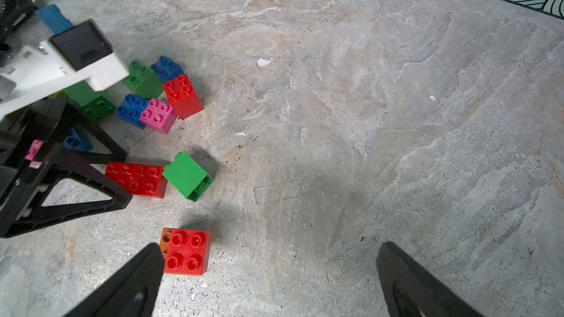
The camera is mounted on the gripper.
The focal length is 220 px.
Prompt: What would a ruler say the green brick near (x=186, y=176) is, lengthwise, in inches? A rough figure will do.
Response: 2 inches

